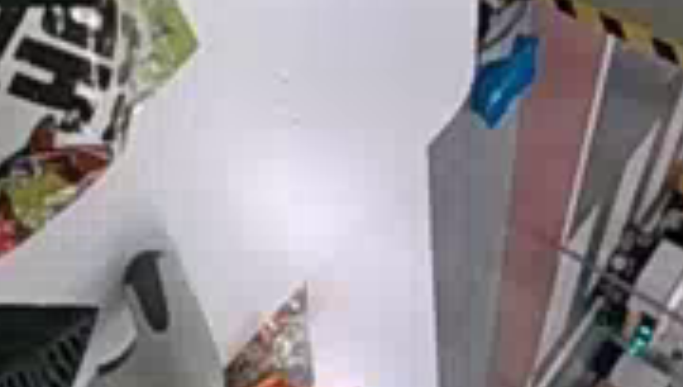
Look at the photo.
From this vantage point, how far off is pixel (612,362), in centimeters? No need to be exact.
1012 centimeters.
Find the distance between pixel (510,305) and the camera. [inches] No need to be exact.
204 inches.
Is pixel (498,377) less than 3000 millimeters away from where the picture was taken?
No.
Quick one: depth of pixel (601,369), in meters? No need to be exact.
10.16 meters.
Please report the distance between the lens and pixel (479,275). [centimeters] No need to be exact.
420 centimeters.
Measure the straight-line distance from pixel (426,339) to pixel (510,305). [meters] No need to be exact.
4.07 meters.
